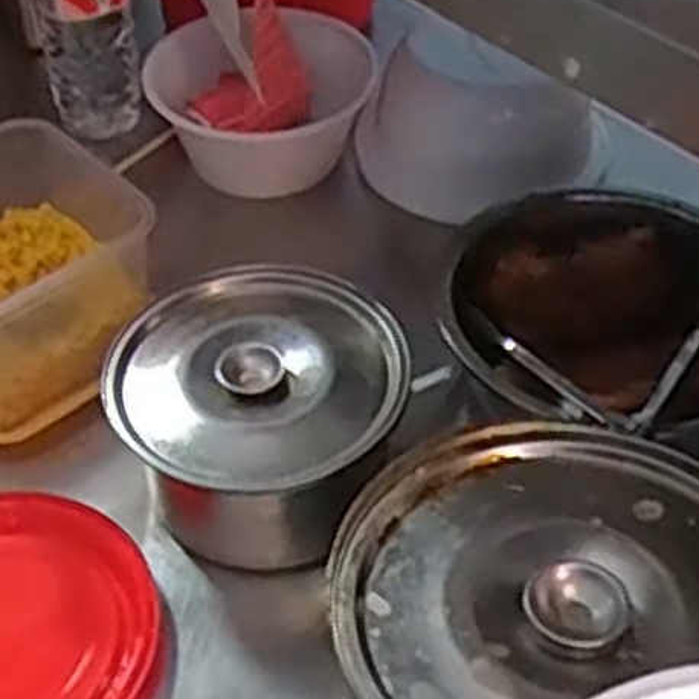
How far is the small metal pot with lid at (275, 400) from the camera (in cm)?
65.4
